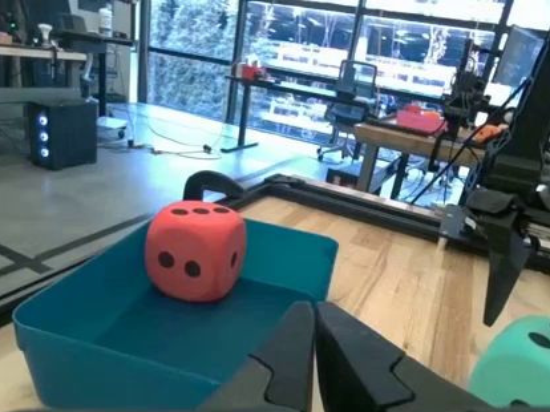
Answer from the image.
What's the distance between the red die at pixel (197,231) and the turquoise die at pixel (548,366)?
288 mm.
Any idea how wide the red die at pixel (197,231) is?
99 mm.
Who is nearer to the camera, the turquoise die at pixel (548,366) or the red die at pixel (197,231)?
The turquoise die.
